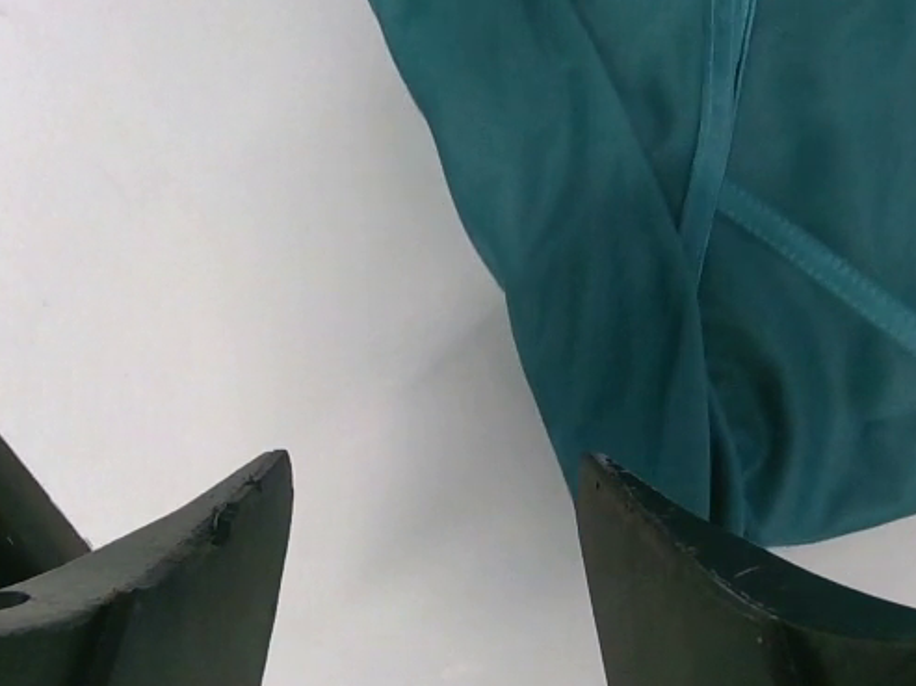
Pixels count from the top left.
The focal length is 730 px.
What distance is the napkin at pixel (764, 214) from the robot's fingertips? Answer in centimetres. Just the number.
12.5
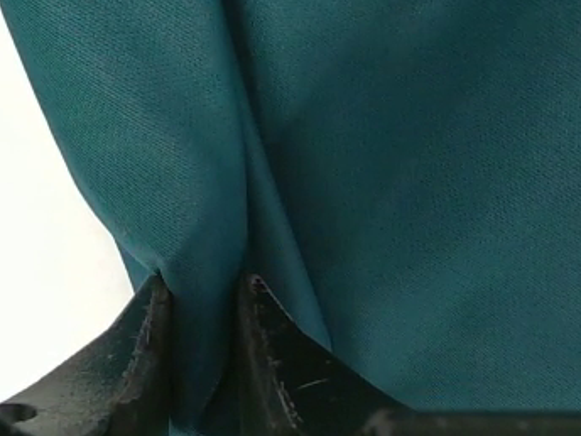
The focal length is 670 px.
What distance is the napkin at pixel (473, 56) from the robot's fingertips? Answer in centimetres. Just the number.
7.3
